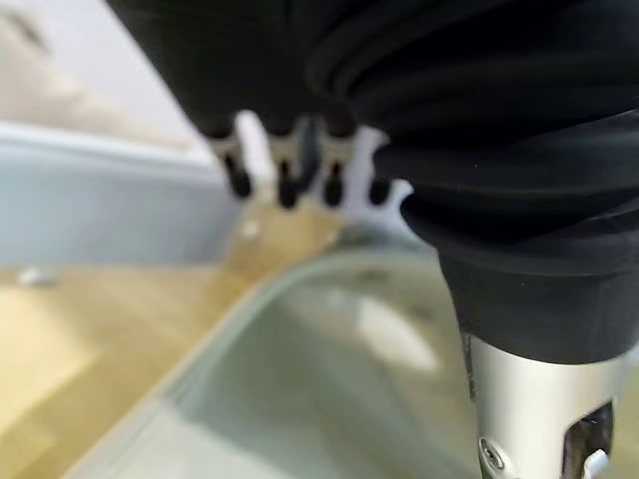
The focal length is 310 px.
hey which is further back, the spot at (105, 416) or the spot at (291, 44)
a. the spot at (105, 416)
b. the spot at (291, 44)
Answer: a
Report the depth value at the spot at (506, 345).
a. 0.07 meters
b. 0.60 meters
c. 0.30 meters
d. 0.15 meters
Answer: a
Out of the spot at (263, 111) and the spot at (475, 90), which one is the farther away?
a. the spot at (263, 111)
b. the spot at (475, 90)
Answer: a
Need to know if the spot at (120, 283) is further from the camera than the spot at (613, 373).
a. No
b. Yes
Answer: b
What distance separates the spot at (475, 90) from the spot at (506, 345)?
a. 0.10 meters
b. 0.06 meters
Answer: b
